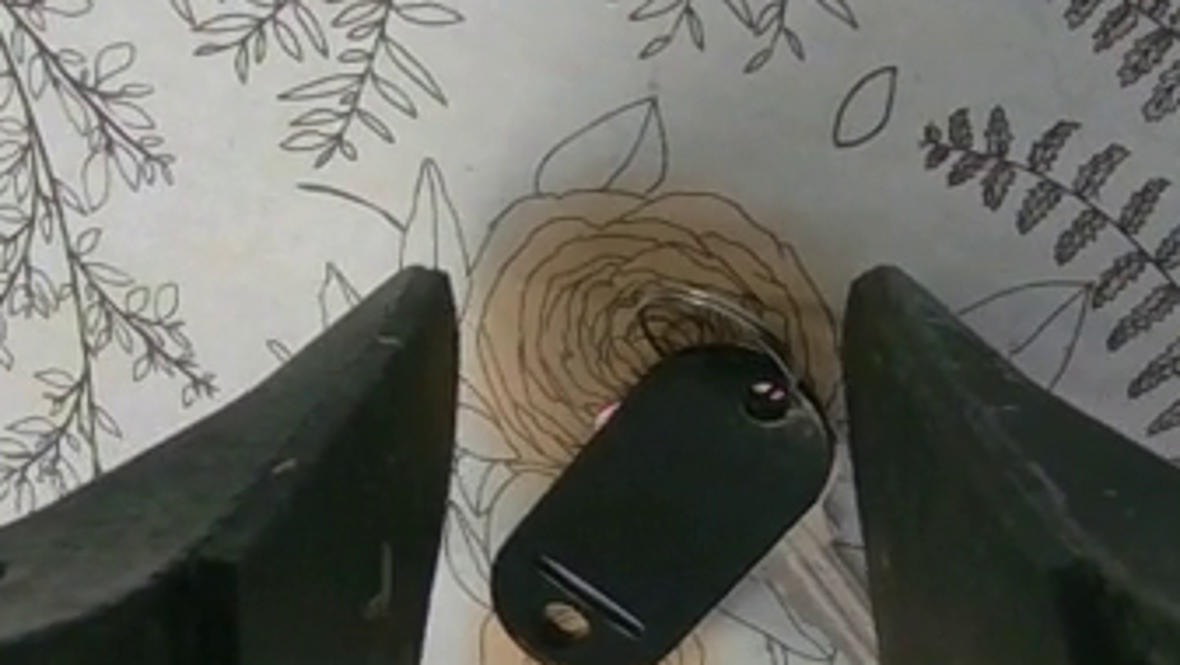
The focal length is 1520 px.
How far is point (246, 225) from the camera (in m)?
0.163
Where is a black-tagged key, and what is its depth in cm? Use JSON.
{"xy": [698, 470], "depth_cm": 15.4}
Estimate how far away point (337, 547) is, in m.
0.098
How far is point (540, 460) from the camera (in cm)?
16.6
